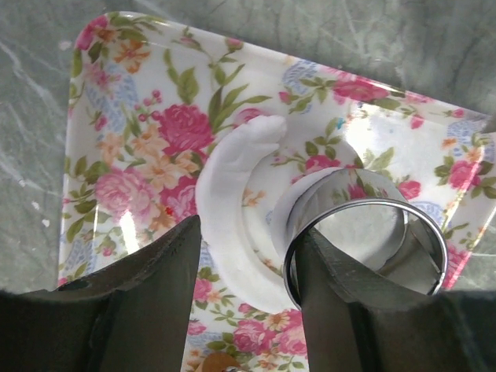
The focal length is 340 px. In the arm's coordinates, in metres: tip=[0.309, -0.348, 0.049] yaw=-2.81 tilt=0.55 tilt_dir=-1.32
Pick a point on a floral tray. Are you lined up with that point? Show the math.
Floral tray: at (173, 82)
Going straight down, the gripper lands at: (247, 197)
Gap right in the image ~ -0.034 m
Gap up in the image ~ 0.058 m
Image right, in the arm's axes = (cos(yaw), sin(yaw)) = (cos(-2.81), sin(-2.81)) = (-0.946, -0.326)
Image up, in the arm's axes = (-sin(yaw), cos(yaw)) = (0.326, -0.946)
Move = gap right * image right + gap up * image up = -0.034 * (-0.946, -0.326) + 0.058 * (0.326, -0.946) = (0.051, -0.044) m
New position = tip + move = (0.309, -0.348) + (0.051, -0.044) = (0.360, -0.392) m
Length of the move = sqrt(0.051**2 + (-0.044)**2) = 0.067 m
Lined up (within 0.02 m)? 0.067 >= 0.02, so no
